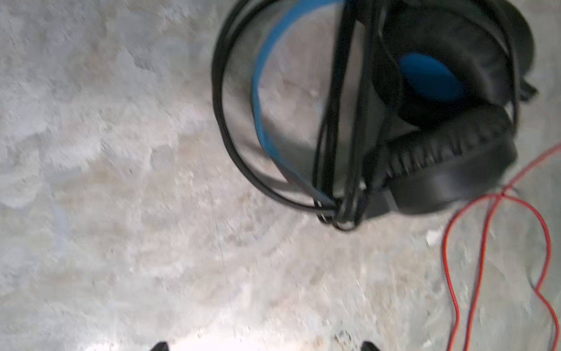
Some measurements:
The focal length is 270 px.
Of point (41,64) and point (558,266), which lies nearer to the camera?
Point (41,64)
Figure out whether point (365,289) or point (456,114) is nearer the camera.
Point (456,114)
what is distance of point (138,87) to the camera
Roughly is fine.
Approx. 20 cm
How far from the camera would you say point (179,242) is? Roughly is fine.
Approx. 21 cm
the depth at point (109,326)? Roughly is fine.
Approx. 19 cm
